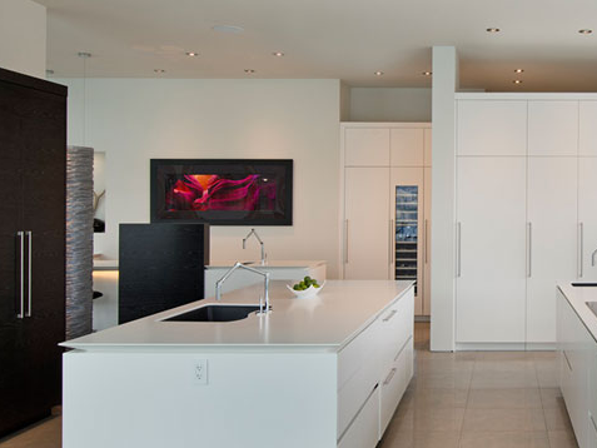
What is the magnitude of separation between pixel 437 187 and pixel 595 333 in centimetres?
368

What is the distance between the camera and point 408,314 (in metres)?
4.69

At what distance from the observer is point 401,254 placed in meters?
7.73

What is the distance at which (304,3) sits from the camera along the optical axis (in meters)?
4.96

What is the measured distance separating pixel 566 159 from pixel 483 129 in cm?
82

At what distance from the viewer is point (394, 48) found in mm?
6187

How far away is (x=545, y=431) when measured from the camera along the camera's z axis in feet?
12.5

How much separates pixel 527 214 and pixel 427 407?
2.48 metres

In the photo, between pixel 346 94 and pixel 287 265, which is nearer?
pixel 287 265

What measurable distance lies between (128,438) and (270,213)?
530cm

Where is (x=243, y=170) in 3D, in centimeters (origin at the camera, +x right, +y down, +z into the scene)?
(-59, -60, 801)

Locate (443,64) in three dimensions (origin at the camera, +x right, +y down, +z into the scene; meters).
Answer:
(1.32, -1.46, 6.12)

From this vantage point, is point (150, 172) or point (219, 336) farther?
point (150, 172)

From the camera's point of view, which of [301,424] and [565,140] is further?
[565,140]

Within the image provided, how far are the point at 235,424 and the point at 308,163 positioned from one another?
17.8 ft

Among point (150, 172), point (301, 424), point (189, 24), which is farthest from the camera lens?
point (150, 172)

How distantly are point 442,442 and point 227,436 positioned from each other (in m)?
1.54

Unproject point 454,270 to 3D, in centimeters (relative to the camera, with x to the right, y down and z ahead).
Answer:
(146, 44, 623)

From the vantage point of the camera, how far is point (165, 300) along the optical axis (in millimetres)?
6268

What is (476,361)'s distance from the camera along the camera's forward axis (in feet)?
19.1

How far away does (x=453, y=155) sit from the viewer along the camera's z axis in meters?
6.22

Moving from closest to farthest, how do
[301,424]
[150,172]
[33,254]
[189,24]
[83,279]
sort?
[301,424], [33,254], [189,24], [83,279], [150,172]

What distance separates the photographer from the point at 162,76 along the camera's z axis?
8044 millimetres
